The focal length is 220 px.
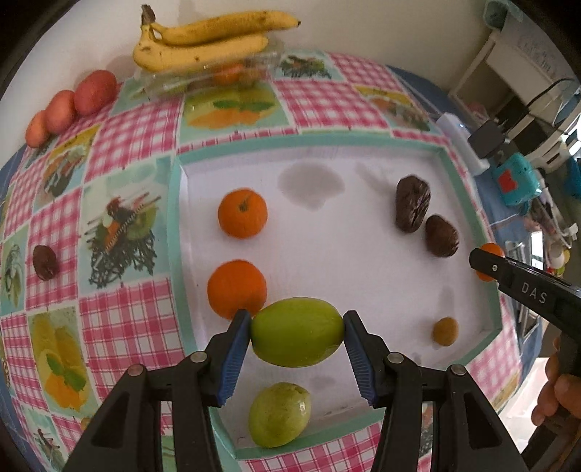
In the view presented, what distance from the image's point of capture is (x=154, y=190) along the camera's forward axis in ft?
0.550

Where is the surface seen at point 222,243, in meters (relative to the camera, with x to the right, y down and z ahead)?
(-0.054, -0.009, 0.163)

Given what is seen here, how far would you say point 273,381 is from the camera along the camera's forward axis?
0.470 feet

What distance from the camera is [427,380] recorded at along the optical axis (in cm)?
6.2

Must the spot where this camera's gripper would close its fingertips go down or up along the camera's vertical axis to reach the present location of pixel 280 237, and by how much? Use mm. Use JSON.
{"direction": "up", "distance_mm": 49}

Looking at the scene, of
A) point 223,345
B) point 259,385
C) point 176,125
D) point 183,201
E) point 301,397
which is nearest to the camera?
point 223,345

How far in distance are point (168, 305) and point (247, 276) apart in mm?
74

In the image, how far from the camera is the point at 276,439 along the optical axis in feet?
0.343

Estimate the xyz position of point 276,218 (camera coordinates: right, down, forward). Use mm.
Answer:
(-14, -30, 175)

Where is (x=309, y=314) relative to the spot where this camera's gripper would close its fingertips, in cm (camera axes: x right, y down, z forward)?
(0.8, -0.7, -2.8)

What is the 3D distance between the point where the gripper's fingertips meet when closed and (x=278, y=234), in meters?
0.066

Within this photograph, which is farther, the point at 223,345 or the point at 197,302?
the point at 197,302

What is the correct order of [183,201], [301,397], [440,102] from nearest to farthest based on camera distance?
[301,397], [183,201], [440,102]

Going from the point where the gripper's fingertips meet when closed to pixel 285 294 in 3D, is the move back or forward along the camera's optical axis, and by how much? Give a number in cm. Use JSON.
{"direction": "forward", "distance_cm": 3.0}

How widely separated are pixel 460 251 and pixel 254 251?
22.0cm

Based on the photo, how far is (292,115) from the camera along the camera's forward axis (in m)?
0.208

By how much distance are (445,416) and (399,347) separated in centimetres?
12.7

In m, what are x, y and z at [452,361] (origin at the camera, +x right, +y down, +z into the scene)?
(0.160, 0.107, 0.165)

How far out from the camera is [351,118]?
220mm

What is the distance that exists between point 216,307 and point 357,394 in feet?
0.420

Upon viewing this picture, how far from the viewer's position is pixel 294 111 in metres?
0.210

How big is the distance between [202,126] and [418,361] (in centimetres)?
31.0

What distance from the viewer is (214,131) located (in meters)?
0.188

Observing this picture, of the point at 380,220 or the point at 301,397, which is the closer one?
the point at 301,397

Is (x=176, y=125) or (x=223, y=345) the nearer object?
(x=223, y=345)

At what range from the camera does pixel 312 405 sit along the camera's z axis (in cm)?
14.2

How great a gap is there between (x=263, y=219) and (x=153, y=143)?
0.155 meters
